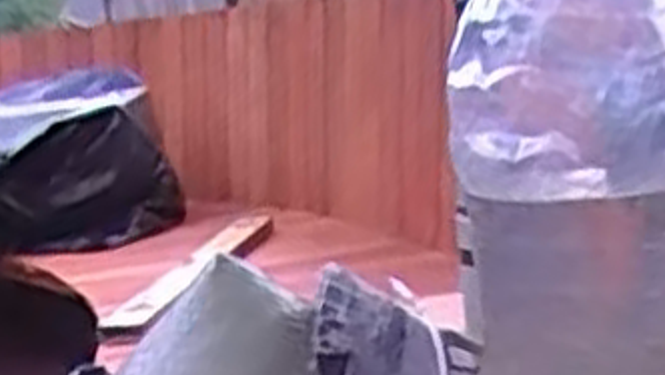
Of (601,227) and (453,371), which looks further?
(453,371)

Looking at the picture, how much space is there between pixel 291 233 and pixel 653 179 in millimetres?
1476

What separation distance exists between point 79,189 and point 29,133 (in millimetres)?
110

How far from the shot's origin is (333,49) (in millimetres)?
2101

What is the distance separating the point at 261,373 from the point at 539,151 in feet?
1.136

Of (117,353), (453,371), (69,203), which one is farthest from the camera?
(69,203)

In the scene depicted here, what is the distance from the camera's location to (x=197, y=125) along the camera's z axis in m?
2.623

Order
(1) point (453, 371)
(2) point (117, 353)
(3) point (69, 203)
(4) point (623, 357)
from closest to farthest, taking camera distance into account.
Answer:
(4) point (623, 357)
(1) point (453, 371)
(2) point (117, 353)
(3) point (69, 203)

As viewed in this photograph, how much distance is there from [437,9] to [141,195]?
57.6cm

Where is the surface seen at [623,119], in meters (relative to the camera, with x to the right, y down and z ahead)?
(0.116, -0.027, 0.555)

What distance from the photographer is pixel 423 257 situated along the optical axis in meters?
1.705

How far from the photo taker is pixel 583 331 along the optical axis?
585mm

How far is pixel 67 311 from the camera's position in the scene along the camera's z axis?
9.197 ft

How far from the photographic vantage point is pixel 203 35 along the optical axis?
2576mm

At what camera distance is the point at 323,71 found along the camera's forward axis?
2113 millimetres

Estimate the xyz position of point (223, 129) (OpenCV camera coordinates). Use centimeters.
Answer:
(-19.2, -10.2, 251.3)

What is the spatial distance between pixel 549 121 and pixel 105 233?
5.225 ft

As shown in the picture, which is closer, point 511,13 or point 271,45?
point 511,13

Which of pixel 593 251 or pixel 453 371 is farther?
pixel 453 371

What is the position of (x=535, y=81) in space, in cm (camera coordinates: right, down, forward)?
(8.6, -4.5, 59.5)

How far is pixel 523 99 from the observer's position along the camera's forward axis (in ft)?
1.979

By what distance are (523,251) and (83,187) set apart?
159.3 cm

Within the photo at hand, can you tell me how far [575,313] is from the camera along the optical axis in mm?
587
